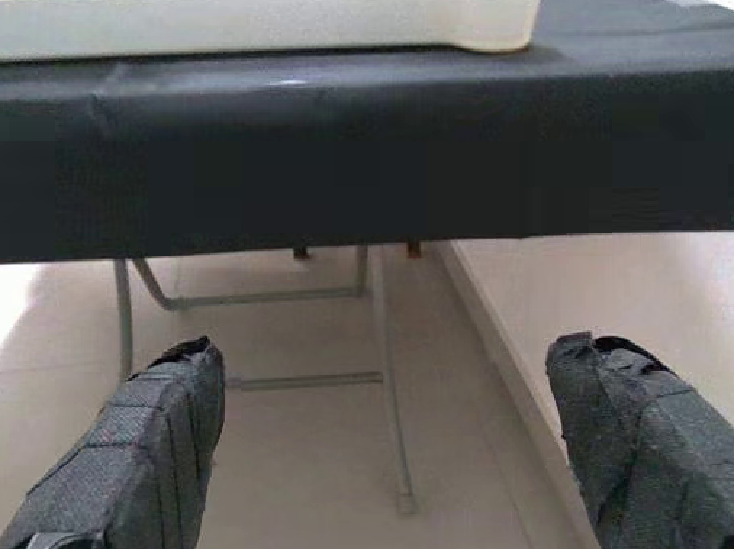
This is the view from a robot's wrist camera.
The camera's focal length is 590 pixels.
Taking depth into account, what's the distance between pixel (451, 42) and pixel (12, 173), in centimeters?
27.2 centimeters.
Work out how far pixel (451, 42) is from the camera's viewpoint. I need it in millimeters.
370 millimeters.
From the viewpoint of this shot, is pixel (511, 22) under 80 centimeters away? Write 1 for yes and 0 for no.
1
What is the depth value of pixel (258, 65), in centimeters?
34.3 centimeters.
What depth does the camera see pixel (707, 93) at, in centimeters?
33.2 centimeters.
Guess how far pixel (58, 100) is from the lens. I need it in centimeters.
30.9 centimeters.
